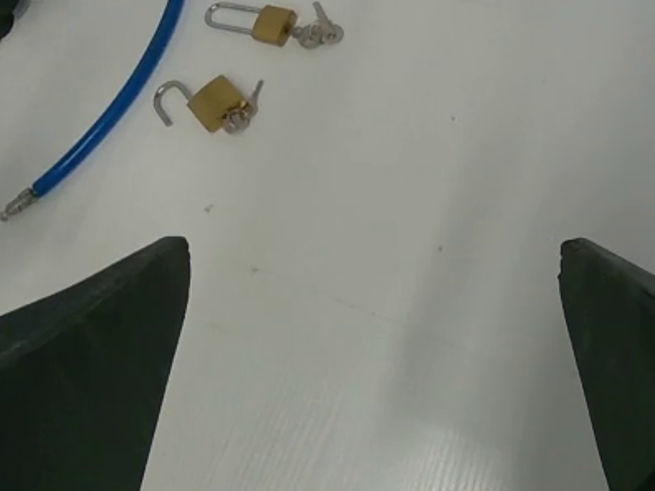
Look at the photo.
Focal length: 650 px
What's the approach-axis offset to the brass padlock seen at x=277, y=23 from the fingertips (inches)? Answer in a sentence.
Looking down the gripper's axis, the fingertips are behind the brass padlock seen at x=277, y=23 by 13.1 in.
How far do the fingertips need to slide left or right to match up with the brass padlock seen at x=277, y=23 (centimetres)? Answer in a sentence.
Laterally, the brass padlock seen at x=277, y=23 lies away from the gripper tips by 7.8 cm left.
